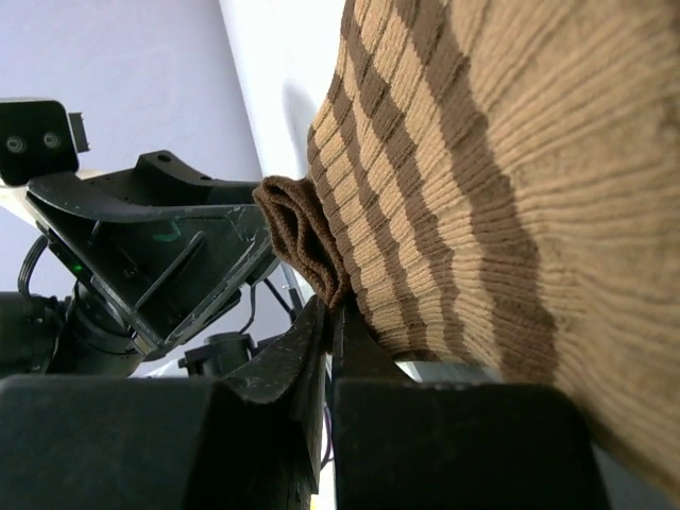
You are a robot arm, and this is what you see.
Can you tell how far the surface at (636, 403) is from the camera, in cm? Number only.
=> 4.3
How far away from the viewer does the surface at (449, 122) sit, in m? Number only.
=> 0.065
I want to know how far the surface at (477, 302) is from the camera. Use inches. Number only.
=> 2.8
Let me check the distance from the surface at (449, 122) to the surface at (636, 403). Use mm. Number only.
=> 45
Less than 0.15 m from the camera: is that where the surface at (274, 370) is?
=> Yes
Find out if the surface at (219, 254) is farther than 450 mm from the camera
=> No
